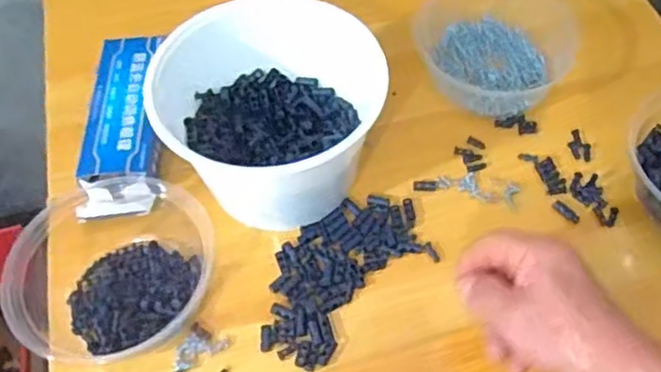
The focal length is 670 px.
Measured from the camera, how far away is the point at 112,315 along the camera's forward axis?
49.1 centimetres

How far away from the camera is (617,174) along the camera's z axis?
538mm

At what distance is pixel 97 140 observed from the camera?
559 mm

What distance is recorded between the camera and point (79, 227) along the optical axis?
1.775 ft

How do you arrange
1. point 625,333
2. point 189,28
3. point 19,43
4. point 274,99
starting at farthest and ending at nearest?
1. point 19,43
2. point 274,99
3. point 189,28
4. point 625,333

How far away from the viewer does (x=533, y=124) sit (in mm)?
578

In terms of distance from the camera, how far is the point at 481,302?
0.411 meters

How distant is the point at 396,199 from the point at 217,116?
0.519 feet

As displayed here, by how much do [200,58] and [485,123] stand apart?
0.247 meters

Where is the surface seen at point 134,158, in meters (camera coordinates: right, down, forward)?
(-0.154, -0.022, 0.545)

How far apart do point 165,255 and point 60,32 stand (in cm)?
28.1

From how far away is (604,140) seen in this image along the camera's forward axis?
1.840 feet

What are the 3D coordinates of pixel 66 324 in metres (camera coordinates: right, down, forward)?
(-0.188, 0.099, 0.499)

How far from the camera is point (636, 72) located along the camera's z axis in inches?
24.01

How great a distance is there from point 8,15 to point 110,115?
0.286 m

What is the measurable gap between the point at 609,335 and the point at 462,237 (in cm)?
18.0

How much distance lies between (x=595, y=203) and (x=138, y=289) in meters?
0.359

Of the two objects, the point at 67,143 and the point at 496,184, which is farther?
the point at 67,143

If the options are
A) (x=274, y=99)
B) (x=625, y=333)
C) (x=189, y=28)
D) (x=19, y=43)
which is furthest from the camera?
(x=19, y=43)

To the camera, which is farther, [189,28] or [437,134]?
[437,134]

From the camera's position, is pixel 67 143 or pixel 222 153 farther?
pixel 67 143

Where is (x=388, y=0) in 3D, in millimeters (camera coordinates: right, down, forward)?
(66, -211, 755)

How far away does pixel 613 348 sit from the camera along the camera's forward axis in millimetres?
347
